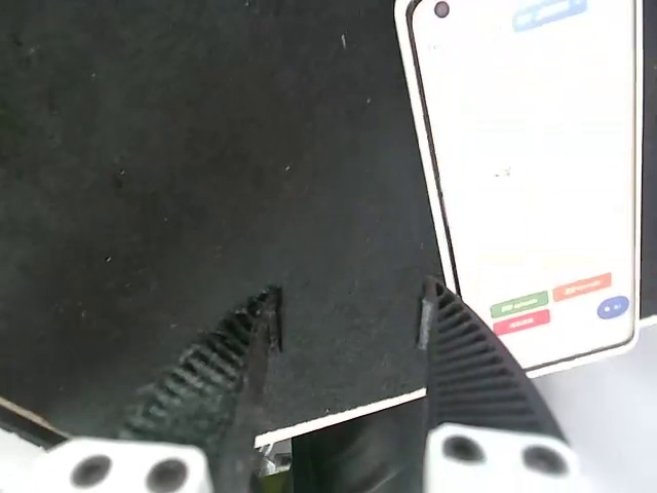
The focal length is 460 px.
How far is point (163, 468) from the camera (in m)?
0.08
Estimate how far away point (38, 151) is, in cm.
15.9
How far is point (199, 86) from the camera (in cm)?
15.3
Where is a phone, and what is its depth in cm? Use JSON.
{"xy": [524, 153], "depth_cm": 16.6}
